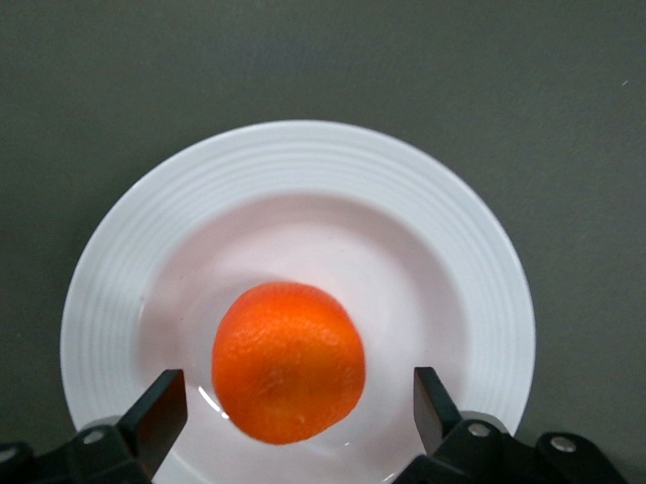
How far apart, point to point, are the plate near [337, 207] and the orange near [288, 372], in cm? 7.7
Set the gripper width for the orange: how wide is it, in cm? 6.4
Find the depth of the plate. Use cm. 18.3
